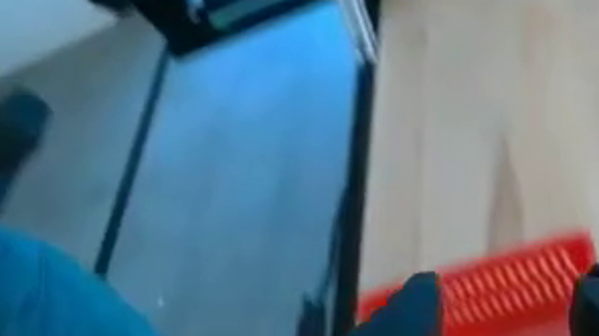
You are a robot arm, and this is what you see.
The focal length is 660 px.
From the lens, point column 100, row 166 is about 256.7 cm away.
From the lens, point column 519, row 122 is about 47.8 cm away.
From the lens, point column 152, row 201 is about 217.9 cm away.
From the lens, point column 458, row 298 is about 40.0 cm away.
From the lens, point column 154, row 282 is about 192.5 cm away.
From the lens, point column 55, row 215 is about 256.5 cm away.
